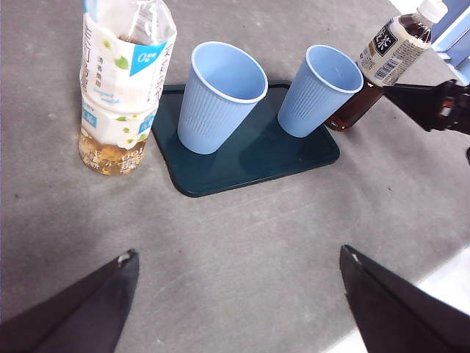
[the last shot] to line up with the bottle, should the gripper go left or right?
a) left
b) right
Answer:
b) right
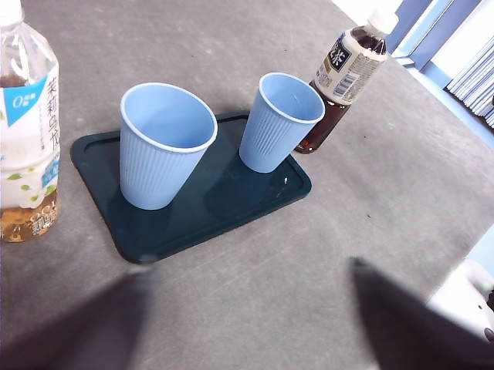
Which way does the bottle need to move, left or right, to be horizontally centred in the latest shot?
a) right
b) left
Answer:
a) right
